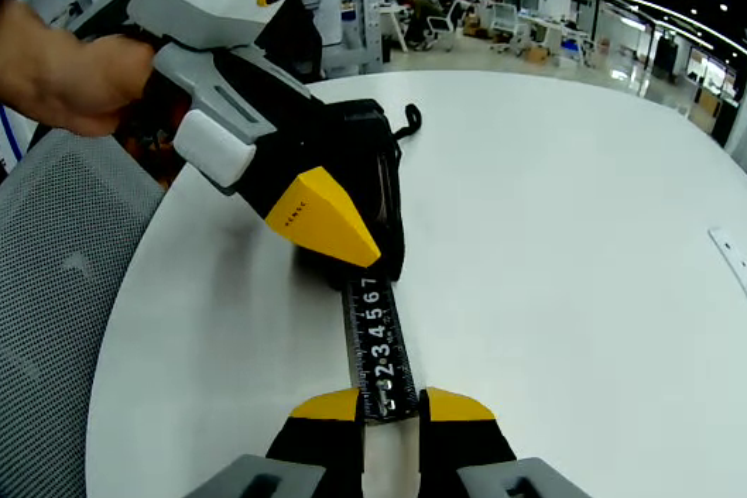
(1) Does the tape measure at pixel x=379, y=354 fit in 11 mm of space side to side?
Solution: no
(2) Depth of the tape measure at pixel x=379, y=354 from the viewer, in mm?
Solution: About 120 mm.
